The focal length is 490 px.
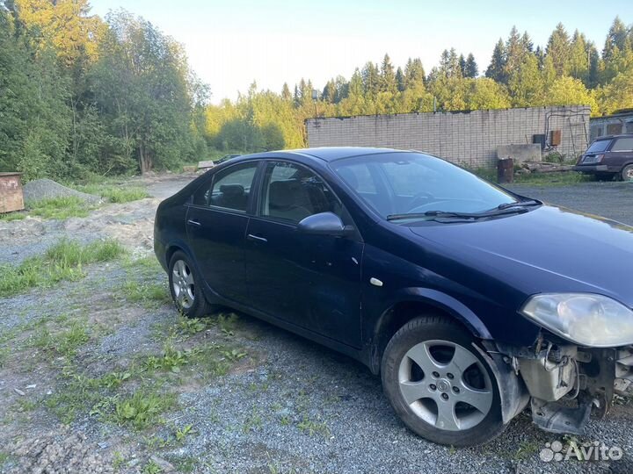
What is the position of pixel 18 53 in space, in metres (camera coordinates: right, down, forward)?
(-12.16, -7.49, 20.20)

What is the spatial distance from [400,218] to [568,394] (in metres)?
1.34

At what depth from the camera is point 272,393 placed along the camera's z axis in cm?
339

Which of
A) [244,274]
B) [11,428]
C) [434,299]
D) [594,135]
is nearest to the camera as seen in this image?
[434,299]

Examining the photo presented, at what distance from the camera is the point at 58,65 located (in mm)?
32375

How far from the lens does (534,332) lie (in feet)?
7.51

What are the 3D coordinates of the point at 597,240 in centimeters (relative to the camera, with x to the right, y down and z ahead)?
(165, 2, 291)

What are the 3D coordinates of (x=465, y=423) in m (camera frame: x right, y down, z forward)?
(0.80, 1.00, 2.64)

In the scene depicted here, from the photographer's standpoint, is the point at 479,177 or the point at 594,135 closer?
the point at 479,177

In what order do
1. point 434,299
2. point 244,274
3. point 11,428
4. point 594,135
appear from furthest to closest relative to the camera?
point 594,135 → point 244,274 → point 11,428 → point 434,299

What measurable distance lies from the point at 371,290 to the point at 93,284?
15.6ft

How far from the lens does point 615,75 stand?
68.6 m

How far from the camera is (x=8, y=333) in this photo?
4773mm

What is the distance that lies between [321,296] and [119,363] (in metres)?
1.84

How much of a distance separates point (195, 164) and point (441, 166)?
38.1 metres

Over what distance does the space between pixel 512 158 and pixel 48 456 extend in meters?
20.4

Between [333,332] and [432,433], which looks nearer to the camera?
[432,433]

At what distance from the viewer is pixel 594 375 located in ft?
7.79

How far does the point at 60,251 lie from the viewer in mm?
7820

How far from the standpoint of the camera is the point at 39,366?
13.2 ft

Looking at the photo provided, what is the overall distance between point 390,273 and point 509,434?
1111 millimetres

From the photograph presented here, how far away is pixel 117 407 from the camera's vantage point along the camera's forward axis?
126 inches

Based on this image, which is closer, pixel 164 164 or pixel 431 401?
pixel 431 401
